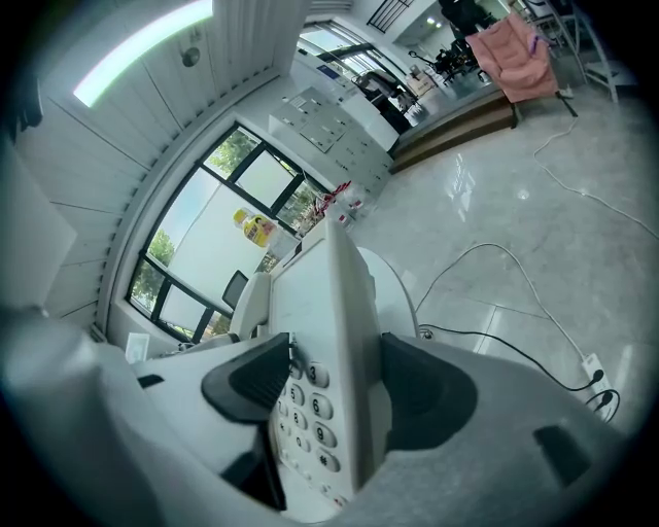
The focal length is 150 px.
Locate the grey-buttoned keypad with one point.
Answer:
[304,413]

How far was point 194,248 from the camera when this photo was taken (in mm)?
2009

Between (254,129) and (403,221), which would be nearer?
(403,221)

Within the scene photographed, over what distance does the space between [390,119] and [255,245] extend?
3205 millimetres

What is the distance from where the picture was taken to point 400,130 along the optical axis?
2.159 m

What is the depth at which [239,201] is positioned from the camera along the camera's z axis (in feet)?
7.206

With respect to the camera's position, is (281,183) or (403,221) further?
(281,183)

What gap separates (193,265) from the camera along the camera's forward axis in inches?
79.39

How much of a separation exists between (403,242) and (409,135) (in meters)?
2.152

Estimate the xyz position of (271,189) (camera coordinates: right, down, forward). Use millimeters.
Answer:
(-983, -1183, 2395)

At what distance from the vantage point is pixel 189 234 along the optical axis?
196.9cm

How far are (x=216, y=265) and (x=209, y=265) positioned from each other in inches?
4.81

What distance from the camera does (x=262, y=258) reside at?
242.4cm

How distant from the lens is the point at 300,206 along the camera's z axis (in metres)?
2.564

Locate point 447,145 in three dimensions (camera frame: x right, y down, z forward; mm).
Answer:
(1346, -1320, 1295)

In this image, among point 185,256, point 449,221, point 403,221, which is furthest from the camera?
point 185,256

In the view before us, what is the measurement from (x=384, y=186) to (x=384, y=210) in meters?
0.669

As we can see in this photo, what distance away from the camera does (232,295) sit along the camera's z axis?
1818mm
